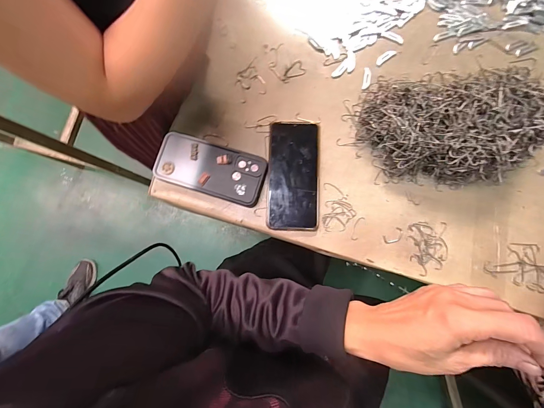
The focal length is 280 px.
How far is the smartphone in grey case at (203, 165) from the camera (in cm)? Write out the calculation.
Edges: (159, 152), (262, 185)
True size ≈ 17.1 cm
Size in the image = √((262 − 159)² + (185 − 152)²) = 108 px
Depth = focal length × true size / size in the image = 280 × 17.1 / 108 = 44.3 cm
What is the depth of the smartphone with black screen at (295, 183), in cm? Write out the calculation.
Edges: (294, 122), (292, 230)
True size ≈ 16.6 cm
Size in the image = √((294 − 292)² + (230 − 122)²) = 108 px
Depth = focal length × true size / size in the image = 280 × 16.6 / 108 = 43.0 cm
